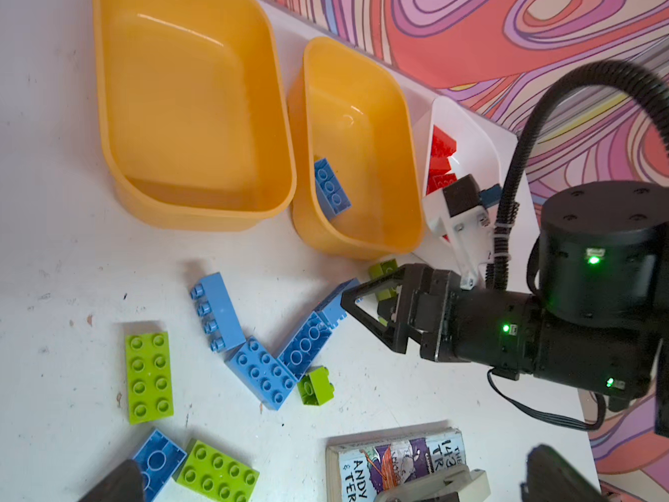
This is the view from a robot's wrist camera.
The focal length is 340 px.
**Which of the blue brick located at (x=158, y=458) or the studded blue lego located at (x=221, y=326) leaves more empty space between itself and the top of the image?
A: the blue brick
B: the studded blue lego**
A

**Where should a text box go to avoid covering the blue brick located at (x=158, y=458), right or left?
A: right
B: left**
A

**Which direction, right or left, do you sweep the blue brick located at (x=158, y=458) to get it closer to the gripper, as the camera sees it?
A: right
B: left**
A

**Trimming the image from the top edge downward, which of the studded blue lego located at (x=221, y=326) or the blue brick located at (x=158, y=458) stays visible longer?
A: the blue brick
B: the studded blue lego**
A

